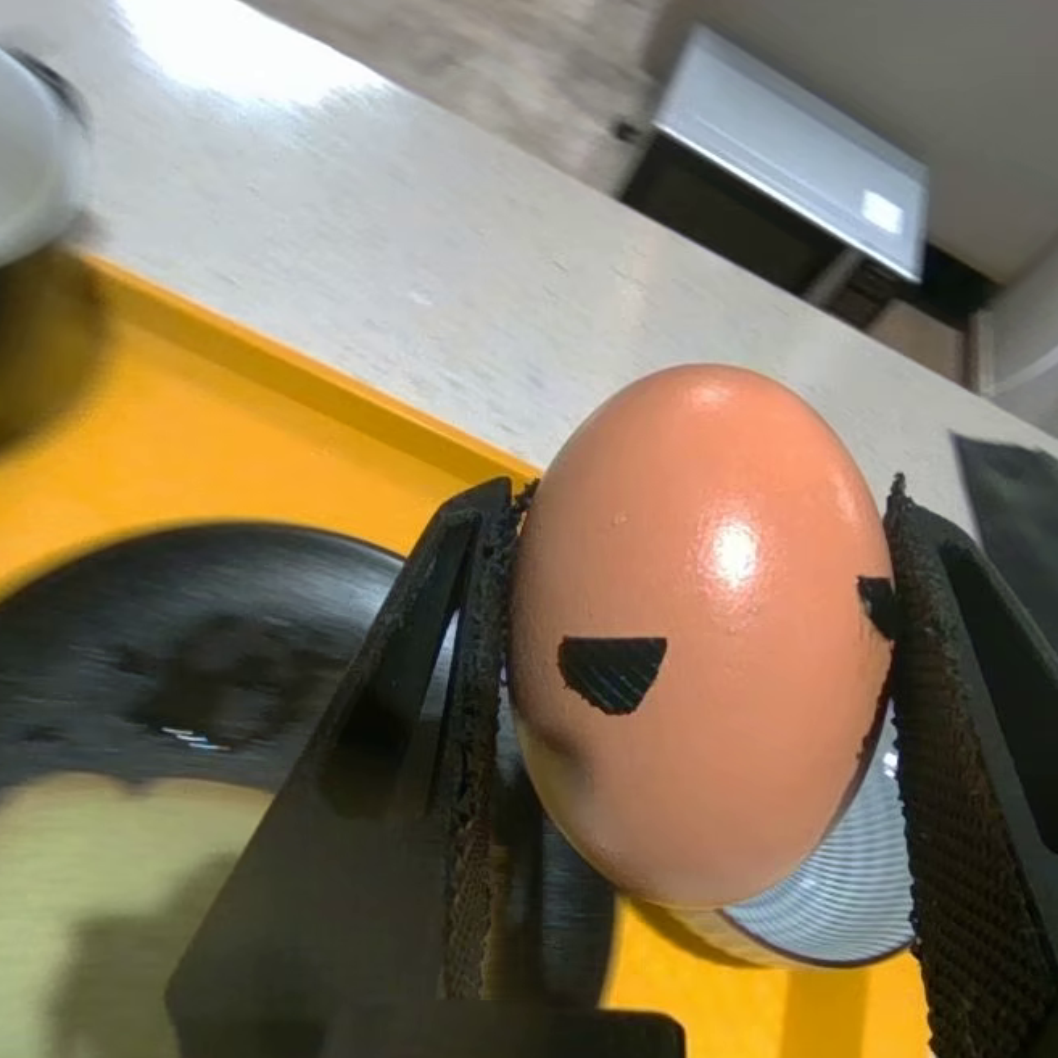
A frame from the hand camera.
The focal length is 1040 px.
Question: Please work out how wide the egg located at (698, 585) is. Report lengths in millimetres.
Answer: 38 mm

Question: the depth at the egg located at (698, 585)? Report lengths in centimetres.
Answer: 9.4 cm

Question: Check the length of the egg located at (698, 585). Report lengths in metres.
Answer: 0.057 m

